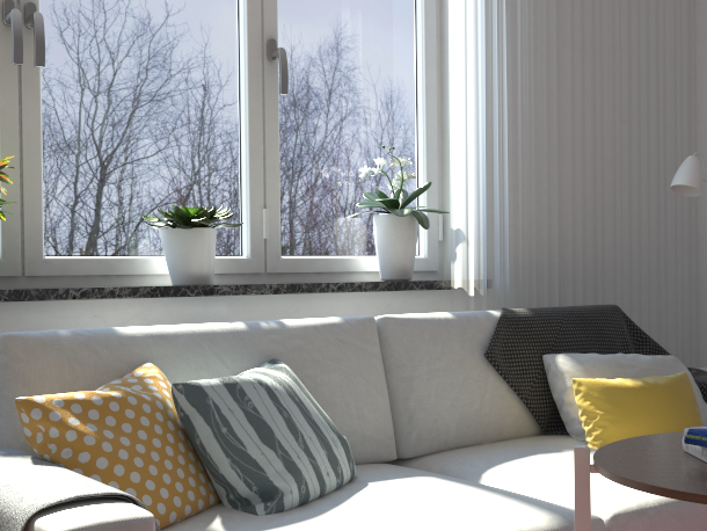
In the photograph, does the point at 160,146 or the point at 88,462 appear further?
the point at 160,146

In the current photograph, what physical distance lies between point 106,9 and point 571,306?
67.8 inches

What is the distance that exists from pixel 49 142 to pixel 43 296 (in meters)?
0.53

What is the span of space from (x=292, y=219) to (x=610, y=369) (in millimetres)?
1129

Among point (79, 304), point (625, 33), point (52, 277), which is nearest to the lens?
point (79, 304)

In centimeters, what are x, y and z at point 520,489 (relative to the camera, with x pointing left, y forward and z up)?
(-41, 248, -55)

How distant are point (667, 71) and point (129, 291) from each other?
239cm

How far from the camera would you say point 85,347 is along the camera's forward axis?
2.37 m

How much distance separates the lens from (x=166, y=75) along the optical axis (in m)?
3.15

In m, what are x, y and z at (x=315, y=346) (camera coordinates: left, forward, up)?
(0.10, 2.71, -0.21)

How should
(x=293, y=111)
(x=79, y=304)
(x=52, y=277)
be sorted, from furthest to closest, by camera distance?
(x=293, y=111) > (x=52, y=277) > (x=79, y=304)

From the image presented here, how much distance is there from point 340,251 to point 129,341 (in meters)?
1.19

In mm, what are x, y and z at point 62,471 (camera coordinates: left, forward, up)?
(525, 1878, -371)

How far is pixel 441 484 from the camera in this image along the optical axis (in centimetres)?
242

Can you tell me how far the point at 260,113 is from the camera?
3.29 metres

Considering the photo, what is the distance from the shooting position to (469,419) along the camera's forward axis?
294 centimetres

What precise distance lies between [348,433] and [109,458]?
825 millimetres

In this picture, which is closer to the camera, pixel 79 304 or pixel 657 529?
pixel 657 529

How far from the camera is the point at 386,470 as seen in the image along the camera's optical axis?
2.61 meters

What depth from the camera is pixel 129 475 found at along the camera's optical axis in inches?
79.6

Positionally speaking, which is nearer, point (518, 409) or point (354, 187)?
point (518, 409)

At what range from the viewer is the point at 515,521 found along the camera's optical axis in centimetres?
213

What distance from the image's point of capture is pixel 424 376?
2888 mm
